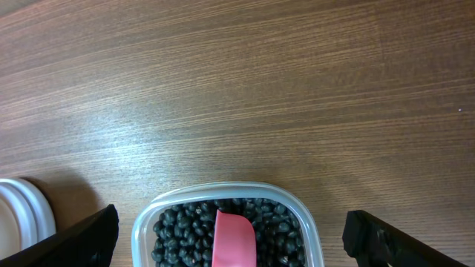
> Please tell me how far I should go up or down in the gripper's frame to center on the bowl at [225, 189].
5 cm down
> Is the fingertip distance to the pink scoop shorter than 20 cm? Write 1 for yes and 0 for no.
1
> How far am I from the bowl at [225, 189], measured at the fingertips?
roughly 10 cm
